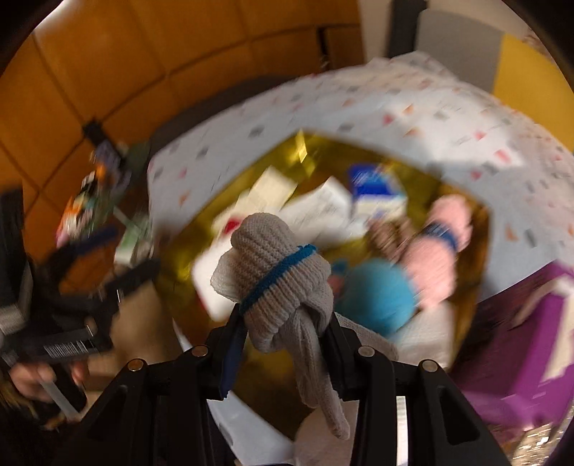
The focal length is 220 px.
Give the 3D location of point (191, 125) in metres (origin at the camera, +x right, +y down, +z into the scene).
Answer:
(-0.267, -0.370, 0.537)

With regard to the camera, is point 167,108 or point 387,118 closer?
point 387,118

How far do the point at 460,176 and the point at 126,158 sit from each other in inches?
34.02

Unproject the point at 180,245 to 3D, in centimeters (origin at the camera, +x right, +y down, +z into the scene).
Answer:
(-11.4, -0.7, 23.1)

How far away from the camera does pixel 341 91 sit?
0.41m

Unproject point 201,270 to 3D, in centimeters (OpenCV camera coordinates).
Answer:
(-7.3, 1.7, 19.1)

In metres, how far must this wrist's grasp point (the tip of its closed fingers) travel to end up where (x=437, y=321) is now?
0.12

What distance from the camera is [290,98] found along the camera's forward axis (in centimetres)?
46.8

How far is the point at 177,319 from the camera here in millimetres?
172

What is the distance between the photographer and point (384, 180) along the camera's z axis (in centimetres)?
21.0

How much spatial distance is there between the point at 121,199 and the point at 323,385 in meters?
0.60

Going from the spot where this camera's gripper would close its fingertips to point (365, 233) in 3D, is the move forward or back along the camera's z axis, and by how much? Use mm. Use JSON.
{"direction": "forward", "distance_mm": 88}

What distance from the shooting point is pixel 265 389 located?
0.17 meters

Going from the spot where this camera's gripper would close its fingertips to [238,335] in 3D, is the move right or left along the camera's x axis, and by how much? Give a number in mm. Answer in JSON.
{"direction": "left", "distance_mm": 20}

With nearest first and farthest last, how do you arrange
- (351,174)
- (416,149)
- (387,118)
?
(351,174)
(416,149)
(387,118)

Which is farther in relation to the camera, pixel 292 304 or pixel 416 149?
pixel 416 149

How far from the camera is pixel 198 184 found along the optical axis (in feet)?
1.17

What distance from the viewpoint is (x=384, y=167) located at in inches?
9.43

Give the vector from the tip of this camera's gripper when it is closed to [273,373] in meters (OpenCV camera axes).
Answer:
(-0.009, 0.077, 0.054)

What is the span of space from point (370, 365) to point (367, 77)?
30.20 inches

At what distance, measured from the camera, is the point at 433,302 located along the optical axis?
150mm

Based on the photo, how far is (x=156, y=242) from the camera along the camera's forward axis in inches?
12.37

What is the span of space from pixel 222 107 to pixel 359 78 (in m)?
0.44

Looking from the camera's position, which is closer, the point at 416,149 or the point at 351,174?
the point at 351,174

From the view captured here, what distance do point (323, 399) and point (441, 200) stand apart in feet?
0.75

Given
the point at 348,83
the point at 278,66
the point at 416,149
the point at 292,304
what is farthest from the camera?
the point at 278,66

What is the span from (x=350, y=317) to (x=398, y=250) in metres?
0.09
